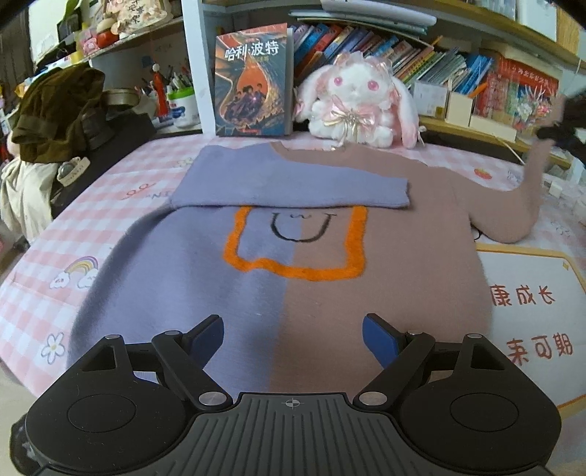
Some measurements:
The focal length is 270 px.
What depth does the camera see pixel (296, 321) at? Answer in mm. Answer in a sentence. From the lens, pixel (296, 321) is about 197 millimetres away.
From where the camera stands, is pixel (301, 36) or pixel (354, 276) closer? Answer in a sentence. Between pixel (301, 36) and pixel (354, 276), the one more in the foreground is pixel (354, 276).
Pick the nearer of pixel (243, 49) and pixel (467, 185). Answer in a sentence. Checking pixel (243, 49) against pixel (467, 185), the one with less depth is pixel (467, 185).
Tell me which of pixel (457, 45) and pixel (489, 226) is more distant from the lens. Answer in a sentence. As for pixel (457, 45) and pixel (489, 226), the farther away is pixel (457, 45).
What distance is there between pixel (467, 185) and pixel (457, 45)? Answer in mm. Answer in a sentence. As the crow flies, pixel (467, 185) to pixel (457, 45) is 412 millimetres.
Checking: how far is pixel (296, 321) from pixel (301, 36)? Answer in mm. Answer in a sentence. The distance of pixel (296, 321) from pixel (301, 36) is about 571 millimetres.
